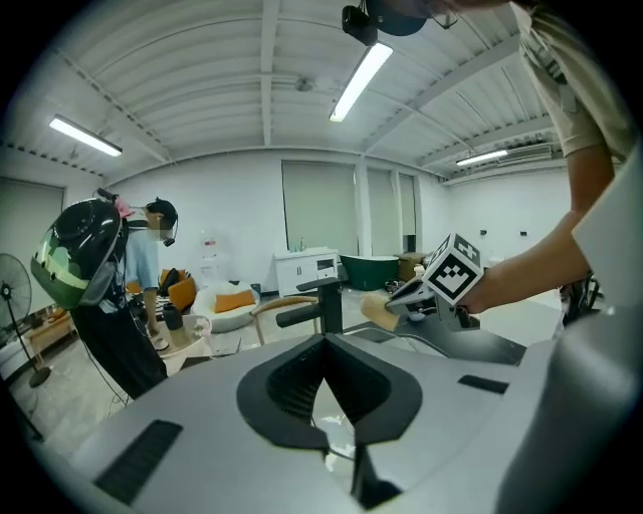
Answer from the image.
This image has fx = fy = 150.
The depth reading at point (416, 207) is 3.62 m.
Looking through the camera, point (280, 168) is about 2.49 m away.
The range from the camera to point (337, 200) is 2.95 m.
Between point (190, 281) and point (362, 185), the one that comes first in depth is point (190, 281).
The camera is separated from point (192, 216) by 2.11 m.
